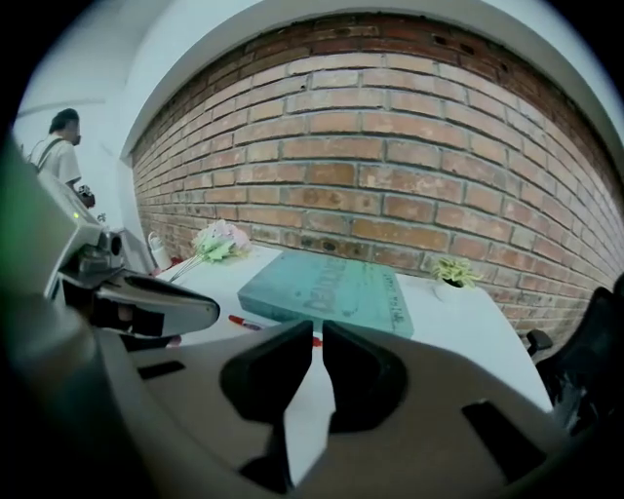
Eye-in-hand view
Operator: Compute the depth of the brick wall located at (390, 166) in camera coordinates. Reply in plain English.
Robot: The range from the camera to the brick wall located at (390, 166) is 26.6 cm.
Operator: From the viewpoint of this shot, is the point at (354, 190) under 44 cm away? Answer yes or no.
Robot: yes
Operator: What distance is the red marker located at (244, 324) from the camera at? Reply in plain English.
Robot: The distance between the lens and the red marker located at (244, 324) is 18.4 cm.
